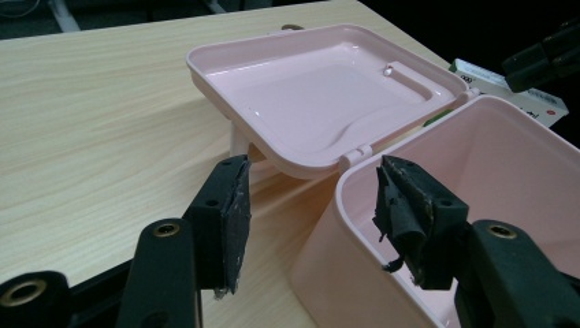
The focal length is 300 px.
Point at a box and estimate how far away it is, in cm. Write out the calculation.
Location: (542, 105)
Edge pixels: (454, 60), (562, 117)
Size in the image = √((562 - 454)² + (117 - 60)²) = 122 px
Physical size ≈ 14.3 cm
Distance from the camera = focal length · physical size / size in the image = 300 · 14.3 / 122 = 35.2 cm
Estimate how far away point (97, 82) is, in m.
0.333
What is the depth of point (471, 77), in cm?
35.9
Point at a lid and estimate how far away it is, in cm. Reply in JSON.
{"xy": [323, 90], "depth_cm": 27.2}
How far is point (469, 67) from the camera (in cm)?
36.9
